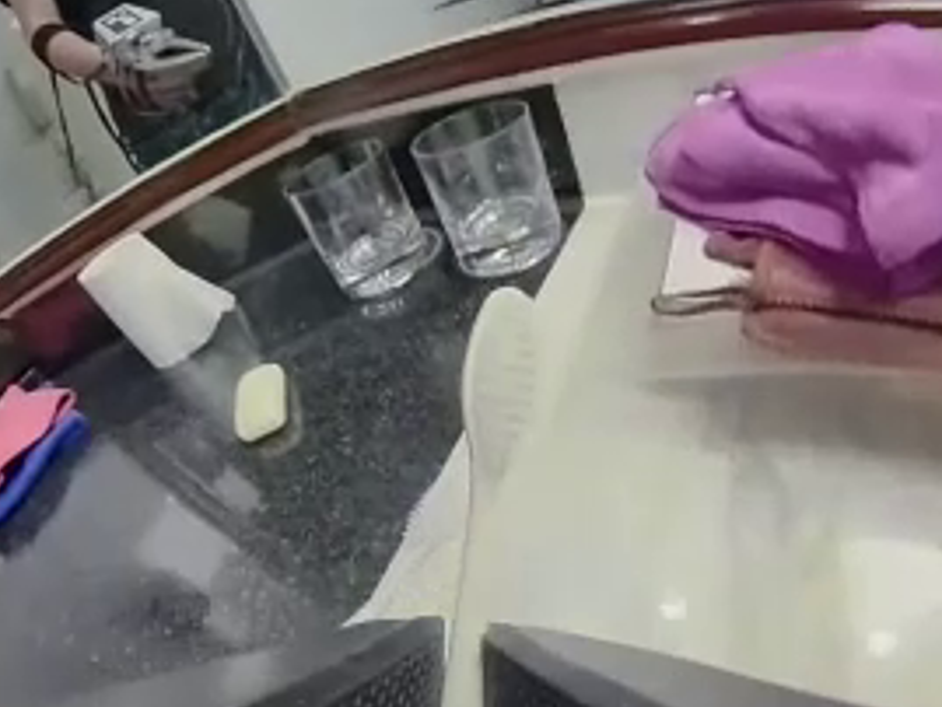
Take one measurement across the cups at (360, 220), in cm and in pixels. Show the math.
Physical span ~ 7.1 cm
Edges: (317, 248), (403, 194)
Apparent span = sqrt((403 - 317)**2 + (248 - 194)**2) = 102 px
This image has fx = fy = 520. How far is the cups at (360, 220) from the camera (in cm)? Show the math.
Distance = focal length * physical span / apparent span = 520 * 7.1 / 102 = 36.2 cm
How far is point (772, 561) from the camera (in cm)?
16.0
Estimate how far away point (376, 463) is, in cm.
25.9
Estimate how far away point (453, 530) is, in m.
0.21
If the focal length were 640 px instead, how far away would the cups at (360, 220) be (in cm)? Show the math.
Distance = focal length * physical span / apparent span = 640 * 7.1 / 102 = 44.5 cm
